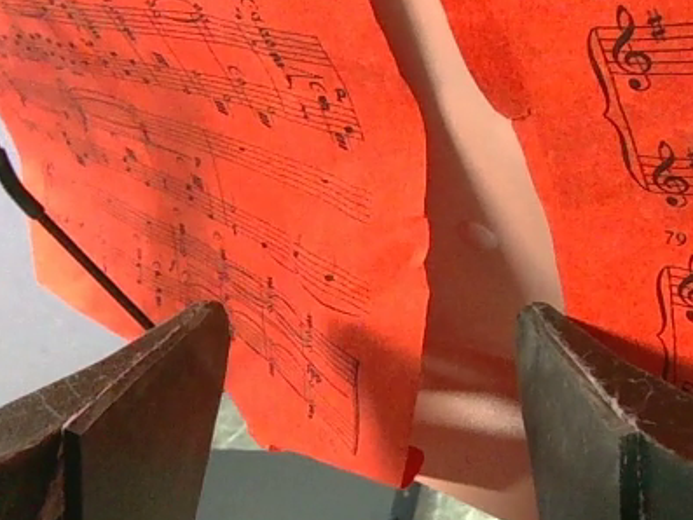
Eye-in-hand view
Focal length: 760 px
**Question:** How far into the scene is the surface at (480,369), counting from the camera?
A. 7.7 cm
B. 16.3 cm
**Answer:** B.

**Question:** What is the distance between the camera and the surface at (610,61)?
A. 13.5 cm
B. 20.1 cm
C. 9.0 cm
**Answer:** C.

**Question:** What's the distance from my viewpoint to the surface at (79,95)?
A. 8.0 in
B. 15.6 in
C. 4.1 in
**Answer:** A.

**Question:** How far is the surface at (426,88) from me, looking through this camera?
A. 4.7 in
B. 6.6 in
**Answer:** A.

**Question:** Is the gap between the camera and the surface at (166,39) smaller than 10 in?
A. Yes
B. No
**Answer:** A.

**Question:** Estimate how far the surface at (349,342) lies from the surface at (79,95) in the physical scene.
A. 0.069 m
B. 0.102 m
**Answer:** B.

